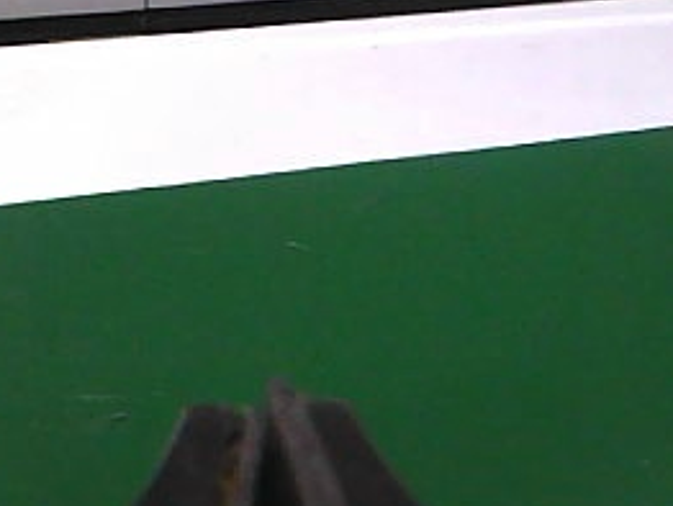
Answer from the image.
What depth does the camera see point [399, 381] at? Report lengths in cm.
35.6 centimetres
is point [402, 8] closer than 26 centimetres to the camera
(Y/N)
N
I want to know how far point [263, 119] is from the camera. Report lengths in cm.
53.9 centimetres
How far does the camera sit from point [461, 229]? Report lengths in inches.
15.8 inches
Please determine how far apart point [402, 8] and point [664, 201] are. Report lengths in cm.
23.6 centimetres
